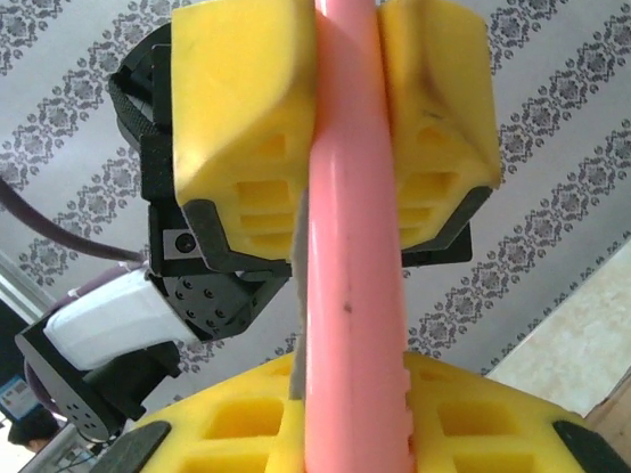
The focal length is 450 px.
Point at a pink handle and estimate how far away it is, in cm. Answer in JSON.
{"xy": [358, 418], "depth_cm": 5.2}
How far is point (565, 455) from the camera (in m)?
0.057
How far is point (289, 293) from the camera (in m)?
0.727
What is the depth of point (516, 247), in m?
0.728
